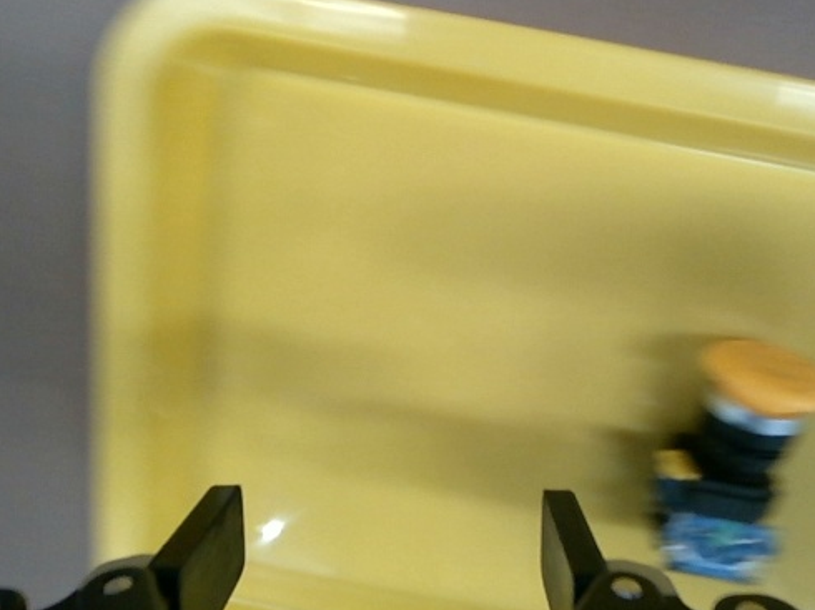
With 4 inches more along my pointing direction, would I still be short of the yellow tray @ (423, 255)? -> no
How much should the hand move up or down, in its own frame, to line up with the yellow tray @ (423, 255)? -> up 2.4 inches
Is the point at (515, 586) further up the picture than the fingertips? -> no
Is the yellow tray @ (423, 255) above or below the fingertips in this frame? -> above
